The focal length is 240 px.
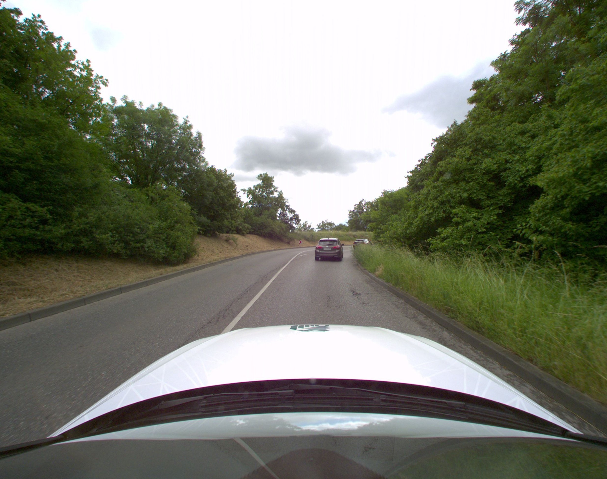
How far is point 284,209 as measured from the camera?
1636 inches

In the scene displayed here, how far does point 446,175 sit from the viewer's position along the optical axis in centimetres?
922

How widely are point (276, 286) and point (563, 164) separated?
6.92 m

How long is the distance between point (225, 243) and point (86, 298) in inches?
653

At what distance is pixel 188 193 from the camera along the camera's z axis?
21.6 meters

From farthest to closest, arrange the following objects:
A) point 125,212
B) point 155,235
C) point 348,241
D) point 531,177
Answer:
point 348,241
point 155,235
point 125,212
point 531,177

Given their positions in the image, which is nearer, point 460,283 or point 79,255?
point 460,283

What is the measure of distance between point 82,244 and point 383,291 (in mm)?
10083

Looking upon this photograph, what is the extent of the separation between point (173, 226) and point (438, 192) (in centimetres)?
1244

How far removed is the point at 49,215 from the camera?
679cm

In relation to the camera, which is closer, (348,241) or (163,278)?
(163,278)

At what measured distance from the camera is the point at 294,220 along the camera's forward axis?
45.6m

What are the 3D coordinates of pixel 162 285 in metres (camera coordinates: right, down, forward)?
(-4.43, 1.40, 7.52)

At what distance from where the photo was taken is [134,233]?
10047 mm

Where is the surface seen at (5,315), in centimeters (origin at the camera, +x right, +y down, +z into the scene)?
(-515, 129, 419)

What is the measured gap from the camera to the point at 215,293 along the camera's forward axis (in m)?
6.47

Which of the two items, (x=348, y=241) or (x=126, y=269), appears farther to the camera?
(x=348, y=241)

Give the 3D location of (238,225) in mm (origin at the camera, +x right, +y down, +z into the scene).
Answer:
(-7767, -1689, 28573)

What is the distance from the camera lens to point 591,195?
388cm

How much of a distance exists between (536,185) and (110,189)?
1226 cm

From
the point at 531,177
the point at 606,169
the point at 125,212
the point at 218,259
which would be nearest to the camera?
the point at 606,169

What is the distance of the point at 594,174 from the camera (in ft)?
12.8

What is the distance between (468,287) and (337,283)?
421 cm
